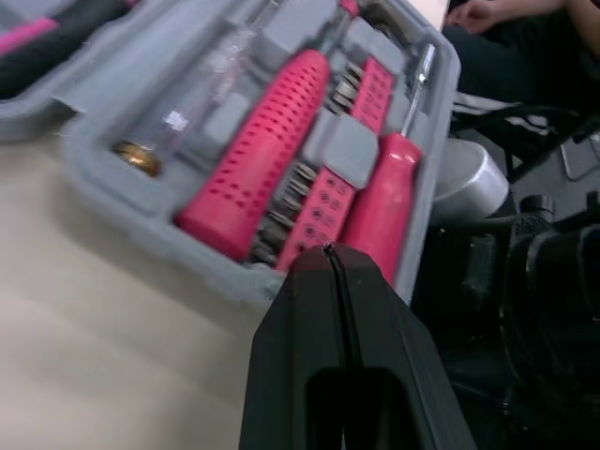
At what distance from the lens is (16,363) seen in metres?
0.08

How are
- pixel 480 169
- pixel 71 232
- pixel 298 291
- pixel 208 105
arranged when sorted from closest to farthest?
1. pixel 298 291
2. pixel 71 232
3. pixel 208 105
4. pixel 480 169

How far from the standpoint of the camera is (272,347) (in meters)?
0.06

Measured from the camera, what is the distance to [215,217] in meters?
0.10

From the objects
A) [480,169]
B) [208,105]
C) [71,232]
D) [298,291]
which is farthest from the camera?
[480,169]

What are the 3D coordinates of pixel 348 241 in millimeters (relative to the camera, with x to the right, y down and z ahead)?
(15, 6, 118)

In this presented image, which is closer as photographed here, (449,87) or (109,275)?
(109,275)

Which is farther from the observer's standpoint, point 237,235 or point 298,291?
point 237,235

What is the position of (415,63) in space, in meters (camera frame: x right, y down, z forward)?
(0.058, -0.080, 0.183)

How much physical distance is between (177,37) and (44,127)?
46 millimetres

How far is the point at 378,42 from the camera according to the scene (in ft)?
0.54

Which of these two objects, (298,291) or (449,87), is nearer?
(298,291)

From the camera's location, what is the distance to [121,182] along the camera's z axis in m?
0.09

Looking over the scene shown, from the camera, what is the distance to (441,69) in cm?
18.3

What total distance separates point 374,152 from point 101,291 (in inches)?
3.84

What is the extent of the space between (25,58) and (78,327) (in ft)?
0.23

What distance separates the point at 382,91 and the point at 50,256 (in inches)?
5.14

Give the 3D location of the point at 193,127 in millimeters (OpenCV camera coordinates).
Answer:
(-31, -28, 109)

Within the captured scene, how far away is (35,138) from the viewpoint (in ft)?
0.30

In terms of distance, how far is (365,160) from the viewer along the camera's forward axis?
130mm

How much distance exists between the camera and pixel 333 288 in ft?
0.23

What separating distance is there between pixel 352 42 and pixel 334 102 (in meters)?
0.04

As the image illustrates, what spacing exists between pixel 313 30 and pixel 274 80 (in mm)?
33
